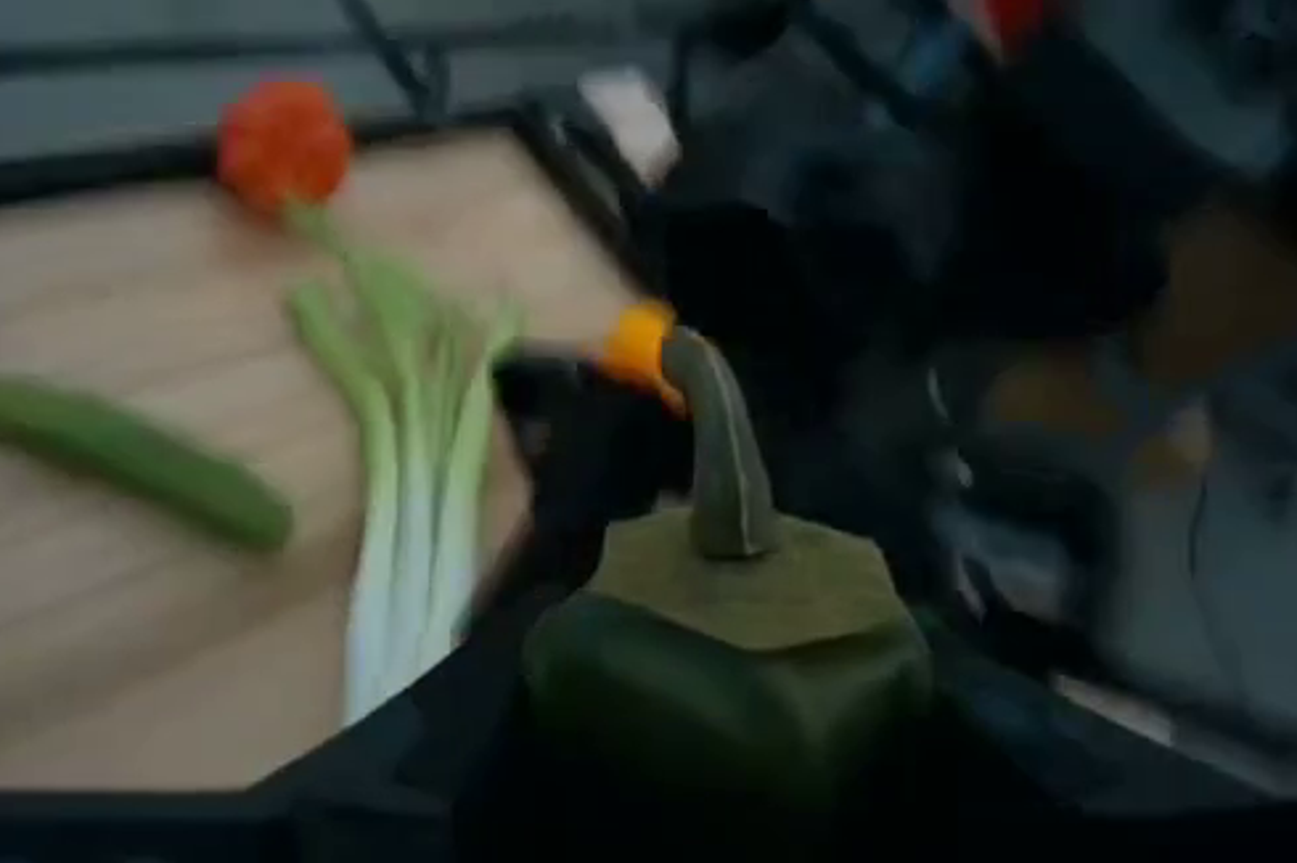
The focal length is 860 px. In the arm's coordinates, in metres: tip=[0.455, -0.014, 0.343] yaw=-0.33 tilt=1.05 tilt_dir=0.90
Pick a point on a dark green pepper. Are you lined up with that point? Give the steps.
Dark green pepper: pixel (729, 692)
Going straight down, the gripper lands at: (704, 630)
Offset right in the image ≈ -0.016 m (measured in the arm's xy plane; from this camera angle, the point appears right of the landing spot)
Offset up in the image ≈ -0.019 m
Image right, in the arm's axes = (cos(yaw), sin(yaw)) = (cos(-0.33), sin(-0.33)) = (0.946, -0.324)
Image up, in the arm's axes = (-sin(yaw), cos(yaw)) = (0.324, 0.946)
Move = offset right × image right + offset up × image up = -0.016 × (0.946, -0.324) + (-0.019) × (0.324, 0.946) = (-0.021, -0.013) m
Target = tip + move = (0.455, -0.014) + (-0.021, -0.013) = (0.434, -0.027) m
Length of the move = √((-0.021)² + (-0.013)²) = 0.025 m
Lined up (within 0.02 m)? 0.025 ≥ 0.02, so no
